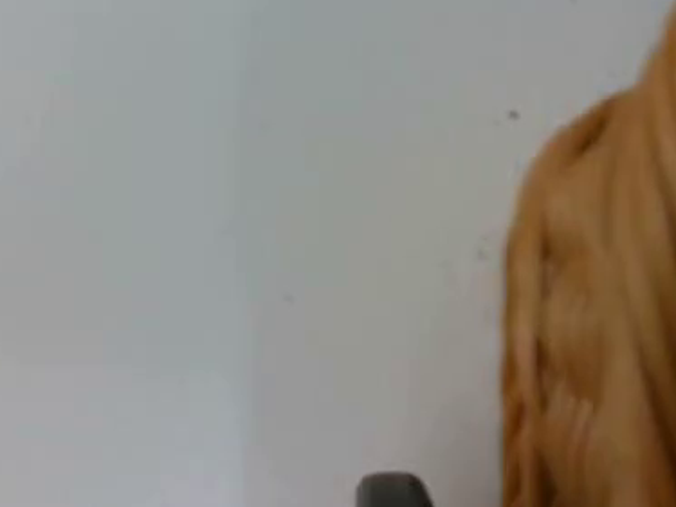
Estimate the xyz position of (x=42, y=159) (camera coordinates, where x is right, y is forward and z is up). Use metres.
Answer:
(-0.043, 0.160, 0.014)

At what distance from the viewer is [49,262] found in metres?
0.162

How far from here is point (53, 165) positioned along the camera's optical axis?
0.161 m

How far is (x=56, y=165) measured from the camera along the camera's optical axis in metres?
0.161

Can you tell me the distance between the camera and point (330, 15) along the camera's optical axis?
177 millimetres

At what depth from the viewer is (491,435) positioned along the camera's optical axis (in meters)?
0.192

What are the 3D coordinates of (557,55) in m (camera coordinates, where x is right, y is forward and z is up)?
(0.038, 0.191, 0.034)

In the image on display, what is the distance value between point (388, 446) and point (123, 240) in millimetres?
56

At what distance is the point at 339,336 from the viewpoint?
179 mm

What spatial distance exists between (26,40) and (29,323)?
0.136ft

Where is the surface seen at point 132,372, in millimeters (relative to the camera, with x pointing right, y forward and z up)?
(-31, 167, -18)

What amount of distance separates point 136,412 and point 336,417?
3.3 centimetres

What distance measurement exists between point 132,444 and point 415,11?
0.083 metres

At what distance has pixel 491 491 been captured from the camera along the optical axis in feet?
0.631

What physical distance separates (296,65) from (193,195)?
0.087ft

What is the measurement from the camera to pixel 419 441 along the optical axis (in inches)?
7.32

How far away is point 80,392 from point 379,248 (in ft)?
0.173

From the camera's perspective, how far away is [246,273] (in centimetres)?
17.3
